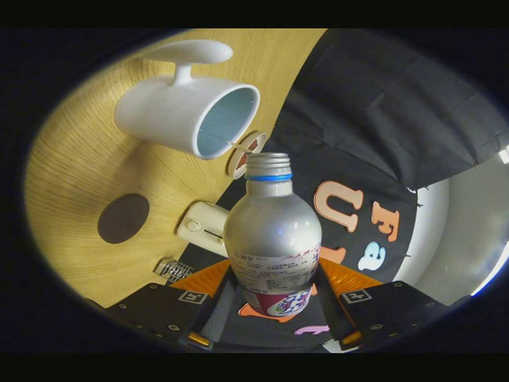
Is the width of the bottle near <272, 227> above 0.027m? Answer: Yep
